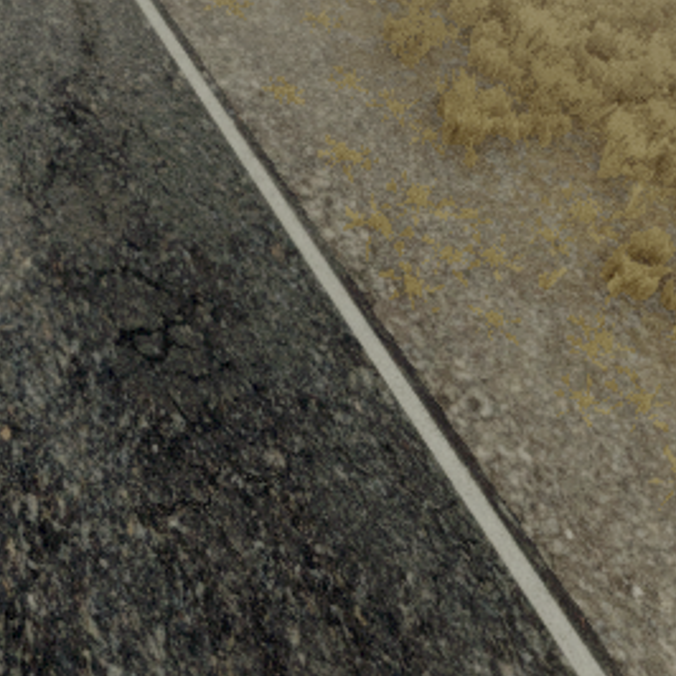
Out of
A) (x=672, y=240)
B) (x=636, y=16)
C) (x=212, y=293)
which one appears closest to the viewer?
(x=212, y=293)

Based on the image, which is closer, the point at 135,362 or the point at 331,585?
the point at 331,585

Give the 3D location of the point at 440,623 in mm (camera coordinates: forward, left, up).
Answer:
(5969, -567, -1722)

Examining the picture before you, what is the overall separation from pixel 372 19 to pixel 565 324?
4.30 meters

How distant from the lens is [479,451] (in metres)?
6.84

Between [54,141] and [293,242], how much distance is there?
8.06ft

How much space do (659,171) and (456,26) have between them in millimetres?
2755

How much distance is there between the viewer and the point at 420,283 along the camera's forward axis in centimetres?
742

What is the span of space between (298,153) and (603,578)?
13.9 feet

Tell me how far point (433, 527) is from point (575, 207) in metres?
3.67

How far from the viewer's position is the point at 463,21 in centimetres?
927

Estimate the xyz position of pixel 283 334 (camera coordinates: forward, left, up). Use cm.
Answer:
(677, 47, 6)

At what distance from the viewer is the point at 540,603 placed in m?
6.25

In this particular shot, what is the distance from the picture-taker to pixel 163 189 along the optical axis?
7234 mm

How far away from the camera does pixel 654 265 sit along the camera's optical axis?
789 centimetres

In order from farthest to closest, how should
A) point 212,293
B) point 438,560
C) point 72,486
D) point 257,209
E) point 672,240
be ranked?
point 672,240
point 257,209
point 212,293
point 438,560
point 72,486

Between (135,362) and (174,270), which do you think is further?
(174,270)

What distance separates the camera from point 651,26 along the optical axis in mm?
10813

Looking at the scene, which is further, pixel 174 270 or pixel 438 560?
pixel 174 270

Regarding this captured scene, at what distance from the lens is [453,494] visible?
6.48 m

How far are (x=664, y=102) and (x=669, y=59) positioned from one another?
2.64 ft

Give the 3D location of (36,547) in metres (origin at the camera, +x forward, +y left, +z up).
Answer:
(5.44, 1.98, -1.34)

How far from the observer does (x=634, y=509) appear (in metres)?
6.97
